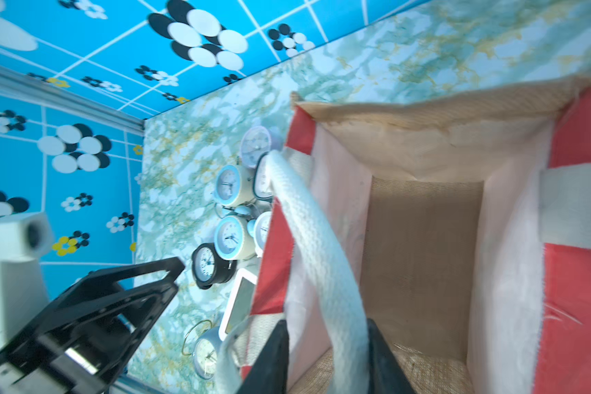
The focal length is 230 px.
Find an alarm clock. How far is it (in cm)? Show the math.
Pixel: (214, 269)
Endpoints: (191, 254), (226, 281)
Apparent span = √((226 − 191)² + (281 − 254)²) = 44 px
Physical span ≈ 9.3 cm
Distance from the camera = focal length × physical span ÷ apparent span = 230 × 9.3 ÷ 44 = 48.6 cm
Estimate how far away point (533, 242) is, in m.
0.134
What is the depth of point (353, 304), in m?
0.076
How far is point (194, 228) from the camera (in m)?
0.548
